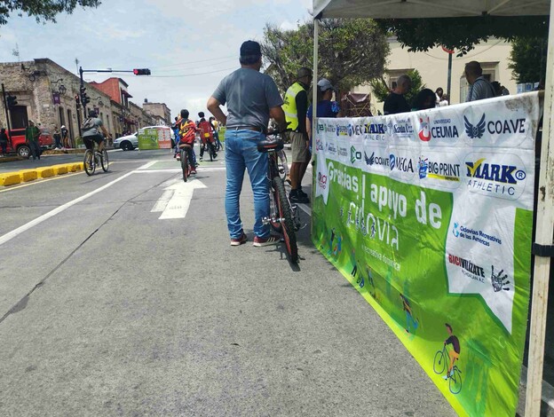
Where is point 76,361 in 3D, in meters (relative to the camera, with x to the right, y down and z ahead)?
(-1.17, 0.89, 2.71)

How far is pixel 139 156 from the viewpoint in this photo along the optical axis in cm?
2359

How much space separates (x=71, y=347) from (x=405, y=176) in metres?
2.31

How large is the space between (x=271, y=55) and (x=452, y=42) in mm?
23172

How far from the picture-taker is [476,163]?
211 centimetres

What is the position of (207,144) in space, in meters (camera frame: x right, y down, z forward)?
(-2.62, -2.42, 17.52)

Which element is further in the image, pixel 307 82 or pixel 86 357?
pixel 307 82

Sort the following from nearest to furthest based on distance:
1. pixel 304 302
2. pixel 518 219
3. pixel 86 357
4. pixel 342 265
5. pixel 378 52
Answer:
1. pixel 518 219
2. pixel 86 357
3. pixel 304 302
4. pixel 342 265
5. pixel 378 52

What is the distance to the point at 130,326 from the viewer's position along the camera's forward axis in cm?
315

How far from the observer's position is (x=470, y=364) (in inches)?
83.4

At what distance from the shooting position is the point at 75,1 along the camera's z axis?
21766 mm

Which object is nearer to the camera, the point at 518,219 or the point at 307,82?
the point at 518,219

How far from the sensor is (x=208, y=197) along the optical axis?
338 inches

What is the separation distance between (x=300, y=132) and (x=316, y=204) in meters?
2.21

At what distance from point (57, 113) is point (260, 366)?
144 feet

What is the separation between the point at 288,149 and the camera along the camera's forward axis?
23156 millimetres

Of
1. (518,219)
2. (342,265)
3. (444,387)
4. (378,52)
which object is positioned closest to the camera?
(518,219)

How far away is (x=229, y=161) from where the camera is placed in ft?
16.5

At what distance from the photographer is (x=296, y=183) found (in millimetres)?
7328

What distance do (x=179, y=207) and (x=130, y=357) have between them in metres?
5.07

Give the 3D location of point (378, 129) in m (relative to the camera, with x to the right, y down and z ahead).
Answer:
(0.71, -0.55, 3.24)

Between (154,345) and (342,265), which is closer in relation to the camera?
(154,345)

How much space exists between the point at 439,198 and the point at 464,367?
836mm
